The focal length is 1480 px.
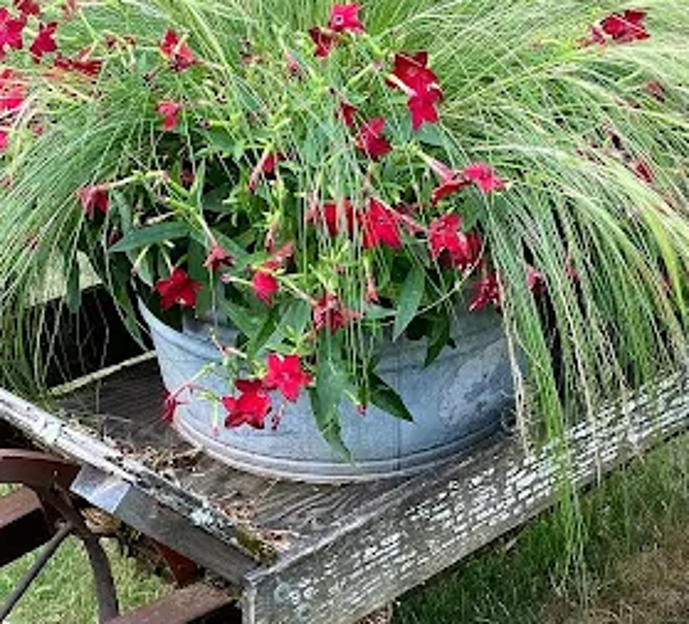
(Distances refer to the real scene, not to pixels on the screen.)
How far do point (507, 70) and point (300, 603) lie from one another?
27.0 inches

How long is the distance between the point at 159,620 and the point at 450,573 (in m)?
0.97

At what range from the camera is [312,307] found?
63.1 inches

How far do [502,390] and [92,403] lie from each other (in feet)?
2.10

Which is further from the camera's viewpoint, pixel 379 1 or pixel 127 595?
pixel 127 595

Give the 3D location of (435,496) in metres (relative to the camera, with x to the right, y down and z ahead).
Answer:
(0.11, 0.22, 1.78)

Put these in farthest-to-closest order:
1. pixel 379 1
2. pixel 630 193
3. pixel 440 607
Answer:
pixel 440 607
pixel 379 1
pixel 630 193

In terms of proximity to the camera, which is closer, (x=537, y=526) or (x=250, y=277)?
(x=250, y=277)

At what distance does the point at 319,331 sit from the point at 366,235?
0.12 meters

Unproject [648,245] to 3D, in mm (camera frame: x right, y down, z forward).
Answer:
(356, -78, 1733)

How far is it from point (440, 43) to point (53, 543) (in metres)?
0.84

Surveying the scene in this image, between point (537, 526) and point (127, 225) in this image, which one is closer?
point (127, 225)

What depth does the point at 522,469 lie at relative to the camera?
1.87 metres

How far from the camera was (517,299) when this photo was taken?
66.2 inches

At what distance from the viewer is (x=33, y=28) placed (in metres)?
1.89

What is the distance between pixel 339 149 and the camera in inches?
64.1

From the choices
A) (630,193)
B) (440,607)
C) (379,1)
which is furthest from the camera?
(440,607)

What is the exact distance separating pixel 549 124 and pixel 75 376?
35.7 inches

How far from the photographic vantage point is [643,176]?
1.75 meters

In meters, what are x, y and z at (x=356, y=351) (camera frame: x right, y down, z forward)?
(0.01, 0.04, 1.67)

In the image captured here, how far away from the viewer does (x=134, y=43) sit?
1839mm

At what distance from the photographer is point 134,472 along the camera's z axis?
1.57 meters

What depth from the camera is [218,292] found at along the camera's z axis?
67.8 inches
